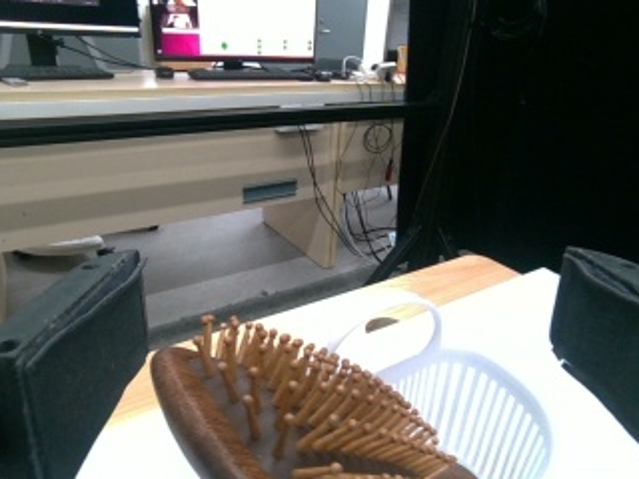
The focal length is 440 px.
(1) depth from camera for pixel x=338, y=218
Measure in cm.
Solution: 172 cm.
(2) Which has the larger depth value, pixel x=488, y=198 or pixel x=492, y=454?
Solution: That's pixel x=488, y=198.
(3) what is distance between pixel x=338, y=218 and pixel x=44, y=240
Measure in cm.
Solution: roughly 101 cm
